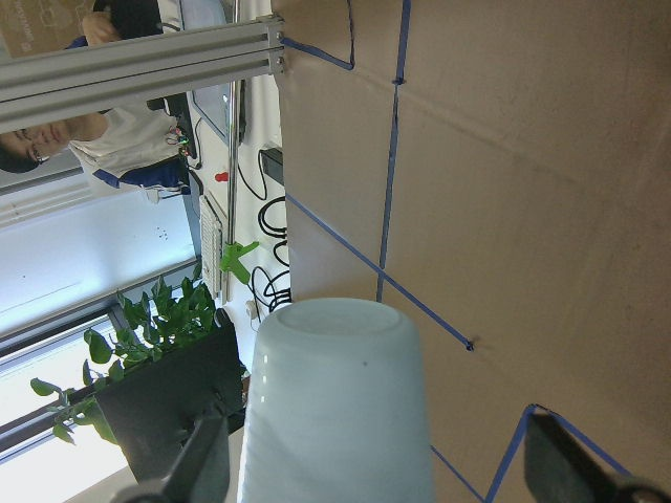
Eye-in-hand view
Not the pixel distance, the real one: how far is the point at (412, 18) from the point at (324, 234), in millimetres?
They're about 355 mm apart.

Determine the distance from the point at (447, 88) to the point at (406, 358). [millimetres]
It comes to 346 mm.

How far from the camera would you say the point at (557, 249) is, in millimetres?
The point at (557, 249) sits about 411 mm away.

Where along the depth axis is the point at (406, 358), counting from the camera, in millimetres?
About 158 mm.

